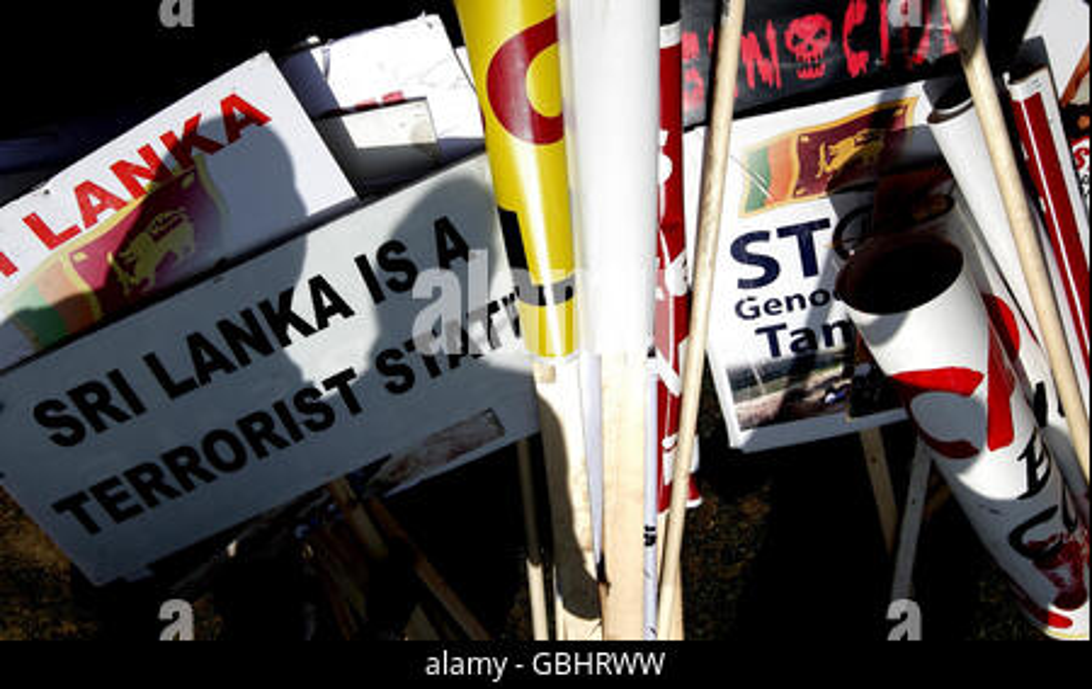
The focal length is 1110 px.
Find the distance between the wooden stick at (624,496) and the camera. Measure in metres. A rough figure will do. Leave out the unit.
1.59
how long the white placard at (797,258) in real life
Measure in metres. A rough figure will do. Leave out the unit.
0.55
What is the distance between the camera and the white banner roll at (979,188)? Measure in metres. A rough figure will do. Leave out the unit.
1.50
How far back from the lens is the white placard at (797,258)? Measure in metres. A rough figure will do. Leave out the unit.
1.75
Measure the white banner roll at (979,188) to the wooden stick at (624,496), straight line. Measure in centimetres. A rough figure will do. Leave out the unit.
65
